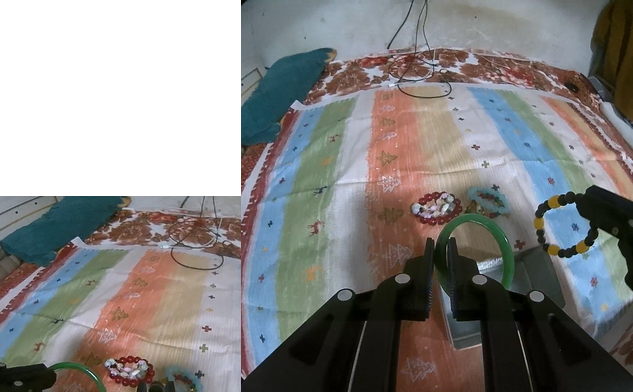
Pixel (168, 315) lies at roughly 420 millimeters from the camera.
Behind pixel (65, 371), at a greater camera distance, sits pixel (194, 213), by 554 millimeters.
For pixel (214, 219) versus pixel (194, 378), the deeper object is pixel (214, 219).
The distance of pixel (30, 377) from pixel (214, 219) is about 942 millimeters.
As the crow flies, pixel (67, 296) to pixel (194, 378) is 385 millimeters.
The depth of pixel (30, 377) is 147 millimeters.
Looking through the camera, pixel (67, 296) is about 538 millimeters away.
